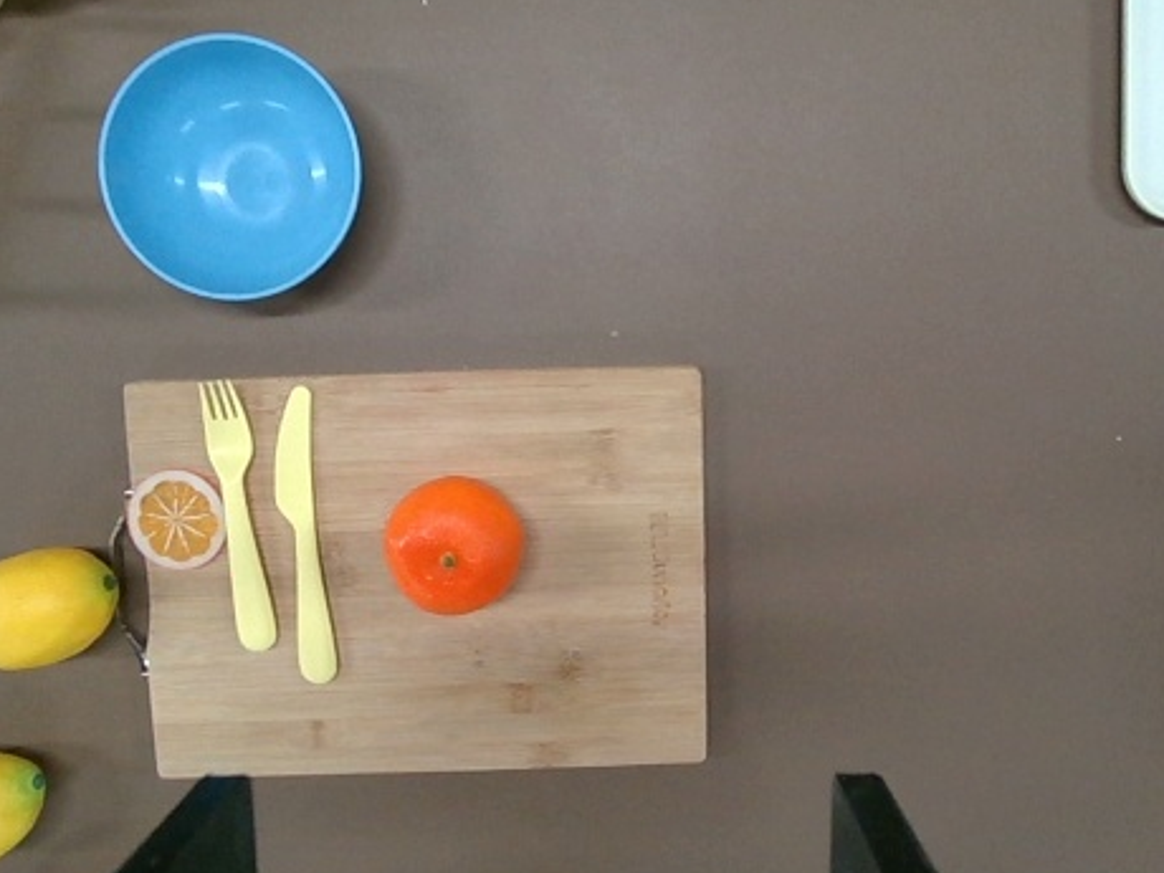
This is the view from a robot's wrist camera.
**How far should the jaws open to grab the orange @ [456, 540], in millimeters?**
73mm

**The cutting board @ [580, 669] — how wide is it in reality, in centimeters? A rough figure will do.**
32cm

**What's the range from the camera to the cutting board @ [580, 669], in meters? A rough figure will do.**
0.58m

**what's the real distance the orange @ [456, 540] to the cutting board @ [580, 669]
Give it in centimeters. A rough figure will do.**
12cm

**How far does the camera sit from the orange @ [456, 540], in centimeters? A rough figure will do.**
52cm

